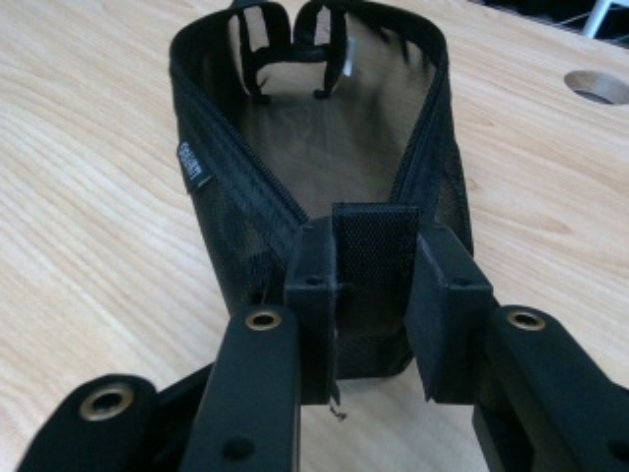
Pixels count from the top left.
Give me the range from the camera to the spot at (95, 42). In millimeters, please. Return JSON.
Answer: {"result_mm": 324}
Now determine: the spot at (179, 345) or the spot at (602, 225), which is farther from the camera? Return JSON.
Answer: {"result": "spot at (602, 225)"}
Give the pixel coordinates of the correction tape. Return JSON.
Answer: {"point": null}
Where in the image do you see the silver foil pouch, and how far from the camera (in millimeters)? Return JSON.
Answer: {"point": null, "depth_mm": null}
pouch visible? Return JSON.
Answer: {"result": true}
